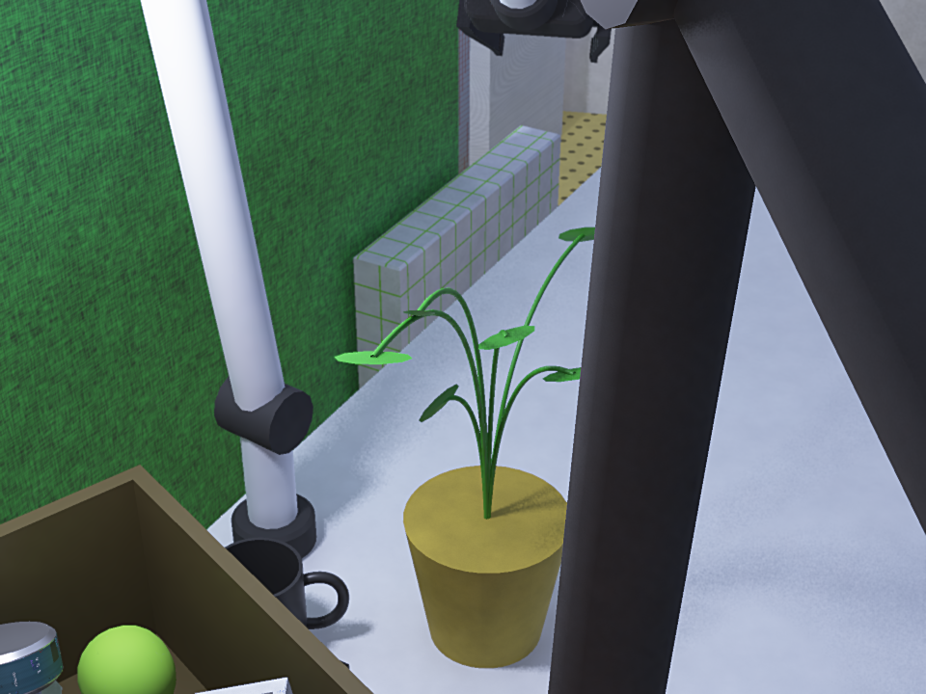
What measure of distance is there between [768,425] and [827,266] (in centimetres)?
106.1

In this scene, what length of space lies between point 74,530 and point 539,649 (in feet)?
1.304

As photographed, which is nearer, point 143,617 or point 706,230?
point 706,230

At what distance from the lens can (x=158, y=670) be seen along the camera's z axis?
1.063 metres

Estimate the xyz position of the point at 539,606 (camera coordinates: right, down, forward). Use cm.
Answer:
(6.3, 21.2, 118.8)

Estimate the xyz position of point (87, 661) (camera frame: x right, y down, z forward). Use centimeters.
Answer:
(-27.5, 23.0, 106.2)

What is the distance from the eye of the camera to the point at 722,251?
606 mm

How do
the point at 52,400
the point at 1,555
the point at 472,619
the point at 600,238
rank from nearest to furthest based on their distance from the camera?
the point at 600,238, the point at 1,555, the point at 472,619, the point at 52,400

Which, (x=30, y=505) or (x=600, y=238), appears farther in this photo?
(x=30, y=505)

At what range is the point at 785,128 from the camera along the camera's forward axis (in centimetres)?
47.8

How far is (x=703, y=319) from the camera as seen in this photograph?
625mm

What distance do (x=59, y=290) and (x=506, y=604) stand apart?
730 mm

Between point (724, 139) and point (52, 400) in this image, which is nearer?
point (724, 139)

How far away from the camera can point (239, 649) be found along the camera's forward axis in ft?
3.587

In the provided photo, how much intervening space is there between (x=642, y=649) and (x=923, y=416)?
34.3cm

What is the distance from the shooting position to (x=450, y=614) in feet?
3.863

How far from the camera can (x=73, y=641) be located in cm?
118.5

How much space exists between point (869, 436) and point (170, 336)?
2.848ft

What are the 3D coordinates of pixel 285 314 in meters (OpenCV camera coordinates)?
(-0.253, -0.046, 2.071)

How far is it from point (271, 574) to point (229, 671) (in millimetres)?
125

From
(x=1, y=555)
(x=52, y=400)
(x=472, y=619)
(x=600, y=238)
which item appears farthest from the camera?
(x=52, y=400)

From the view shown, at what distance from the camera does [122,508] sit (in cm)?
115.7

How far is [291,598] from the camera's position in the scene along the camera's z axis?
1175 mm
